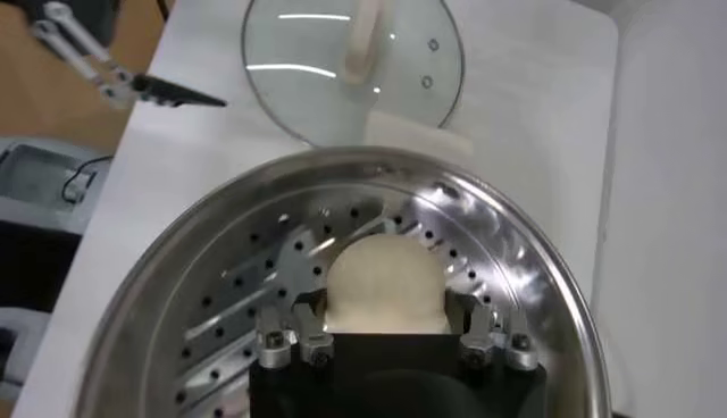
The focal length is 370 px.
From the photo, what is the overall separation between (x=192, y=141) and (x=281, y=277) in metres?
0.24

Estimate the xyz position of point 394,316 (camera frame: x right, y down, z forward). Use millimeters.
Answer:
(17, 65, 227)

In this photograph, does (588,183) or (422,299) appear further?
(588,183)

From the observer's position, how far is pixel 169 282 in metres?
0.24

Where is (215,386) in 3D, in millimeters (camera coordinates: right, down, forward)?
(-105, 121, 255)

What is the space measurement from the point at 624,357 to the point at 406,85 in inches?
16.25

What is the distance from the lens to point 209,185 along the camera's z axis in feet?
1.38

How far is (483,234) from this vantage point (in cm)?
26.0

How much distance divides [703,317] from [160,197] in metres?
0.56

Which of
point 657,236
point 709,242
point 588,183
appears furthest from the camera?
point 588,183

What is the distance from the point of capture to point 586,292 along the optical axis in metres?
0.47

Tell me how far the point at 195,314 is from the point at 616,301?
0.47m

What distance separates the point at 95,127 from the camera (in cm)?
108.8

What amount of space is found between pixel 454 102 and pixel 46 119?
3.975ft

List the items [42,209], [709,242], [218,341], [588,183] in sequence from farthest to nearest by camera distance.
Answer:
[42,209]
[588,183]
[709,242]
[218,341]

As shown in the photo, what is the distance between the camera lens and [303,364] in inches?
5.70

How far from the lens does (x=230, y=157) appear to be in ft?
1.41

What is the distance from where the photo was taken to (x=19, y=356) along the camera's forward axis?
0.78 meters

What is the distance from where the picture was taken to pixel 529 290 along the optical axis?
0.25 meters

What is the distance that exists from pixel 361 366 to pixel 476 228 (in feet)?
0.49

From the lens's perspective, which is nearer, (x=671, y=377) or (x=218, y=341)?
(x=218, y=341)

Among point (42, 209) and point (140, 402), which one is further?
point (42, 209)

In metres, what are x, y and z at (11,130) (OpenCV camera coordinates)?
(-1.014, -0.229, 1.053)
